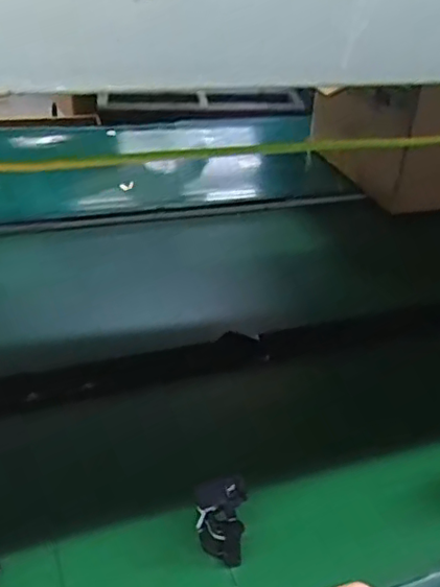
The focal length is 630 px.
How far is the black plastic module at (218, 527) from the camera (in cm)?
53.2
